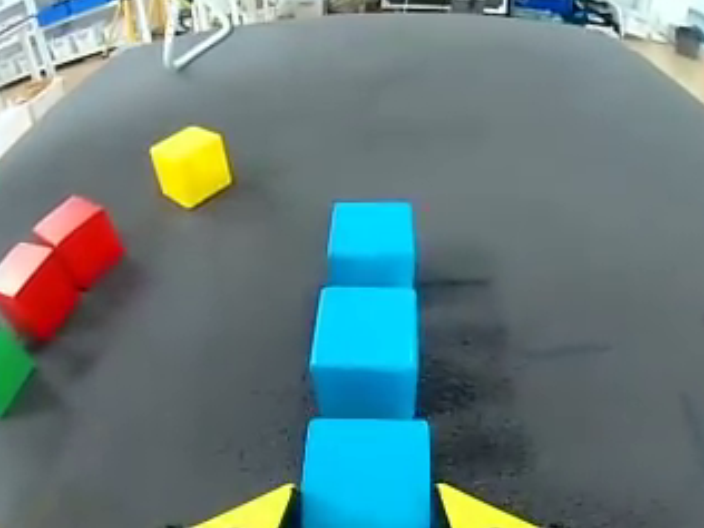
Question: Guess how far the small matte blue cube seen at (x=364, y=491) is from the lens.
Answer: approx. 9.8 cm

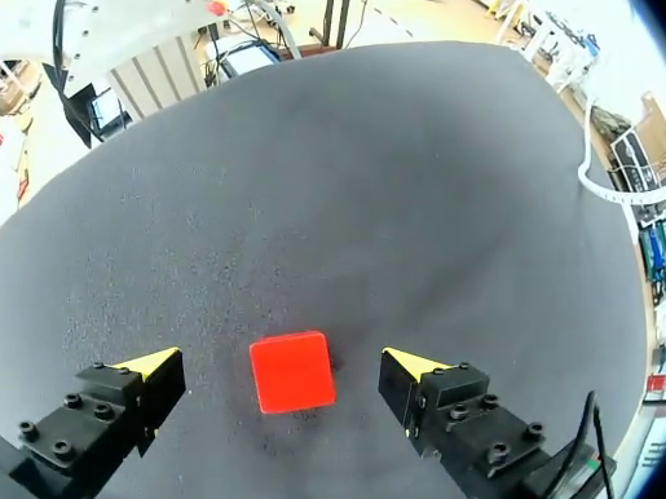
Question: Guess how far the loose red cube seen at (x=292, y=372) is from the lens.
Answer: approx. 9.7 cm

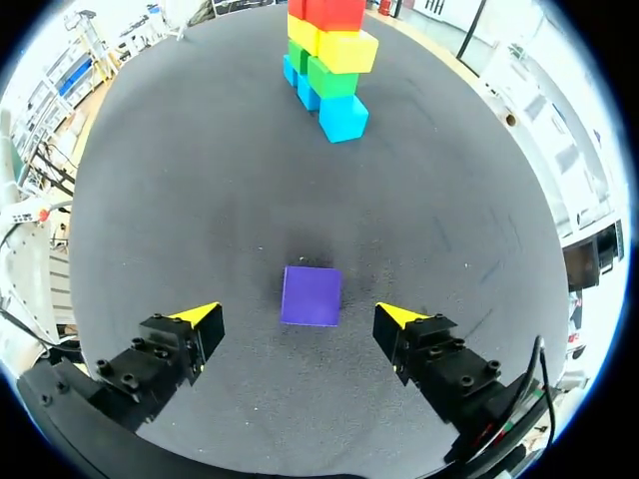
Question: Guess how far the spot at pixel (x=212, y=372) is from the lens.
Answer: approx. 11.3 cm

